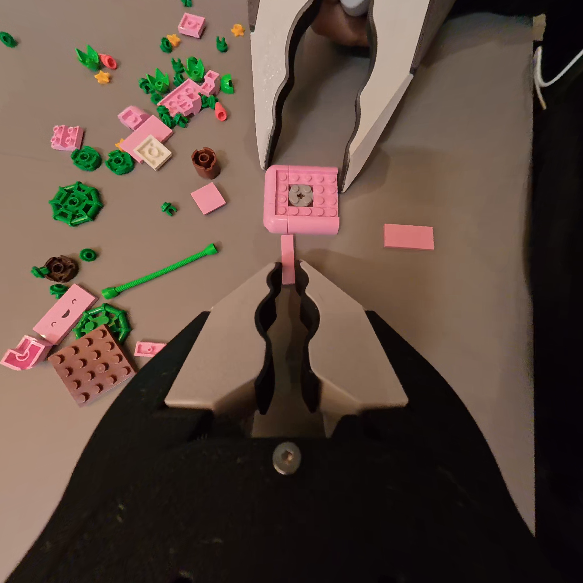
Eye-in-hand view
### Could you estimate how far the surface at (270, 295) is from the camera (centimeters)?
That's 10 cm.

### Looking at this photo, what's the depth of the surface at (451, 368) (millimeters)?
146 mm or so.

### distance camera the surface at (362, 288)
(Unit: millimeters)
154 mm.

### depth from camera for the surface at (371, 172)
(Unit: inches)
The depth is 7 in.

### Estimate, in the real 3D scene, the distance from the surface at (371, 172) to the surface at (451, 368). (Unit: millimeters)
They're about 138 mm apart.

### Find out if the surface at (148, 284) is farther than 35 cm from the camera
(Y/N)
N

